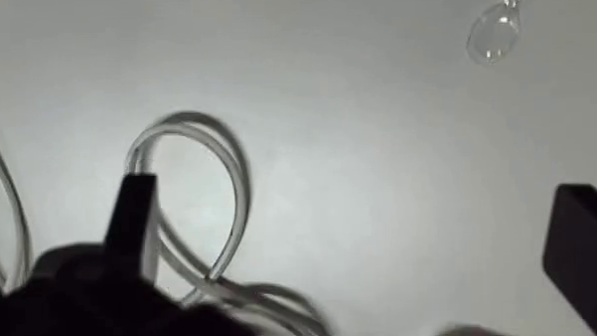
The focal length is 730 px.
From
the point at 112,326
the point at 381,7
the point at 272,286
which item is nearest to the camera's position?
the point at 112,326

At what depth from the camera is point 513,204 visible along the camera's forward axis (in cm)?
50.8

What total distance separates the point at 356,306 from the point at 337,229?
5.9 cm

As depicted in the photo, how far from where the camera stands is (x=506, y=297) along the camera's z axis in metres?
0.521

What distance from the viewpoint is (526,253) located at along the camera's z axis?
1.684 ft

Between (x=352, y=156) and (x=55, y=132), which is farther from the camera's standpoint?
(x=55, y=132)

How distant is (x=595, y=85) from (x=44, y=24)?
0.389m

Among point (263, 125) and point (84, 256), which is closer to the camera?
point (84, 256)

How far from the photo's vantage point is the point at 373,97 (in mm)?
508

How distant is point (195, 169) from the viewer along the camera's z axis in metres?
0.538

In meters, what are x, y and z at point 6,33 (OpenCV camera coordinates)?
(-0.227, -0.104, 0.541)

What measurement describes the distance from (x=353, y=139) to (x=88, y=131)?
201 mm

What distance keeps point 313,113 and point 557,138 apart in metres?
0.160

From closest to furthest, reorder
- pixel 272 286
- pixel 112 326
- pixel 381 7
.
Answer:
pixel 112 326 → pixel 381 7 → pixel 272 286

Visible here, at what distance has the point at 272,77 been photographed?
0.516m

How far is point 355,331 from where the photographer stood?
0.545m

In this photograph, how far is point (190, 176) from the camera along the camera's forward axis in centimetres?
54.0

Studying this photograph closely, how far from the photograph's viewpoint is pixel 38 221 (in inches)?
22.46

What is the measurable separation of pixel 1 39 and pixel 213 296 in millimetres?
257

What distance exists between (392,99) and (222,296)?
0.626 ft

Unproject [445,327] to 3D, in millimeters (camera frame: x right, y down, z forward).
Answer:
(101, 111, 533)

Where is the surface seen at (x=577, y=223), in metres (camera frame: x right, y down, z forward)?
(0.056, 0.011, 0.156)

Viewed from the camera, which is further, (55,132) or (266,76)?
(55,132)
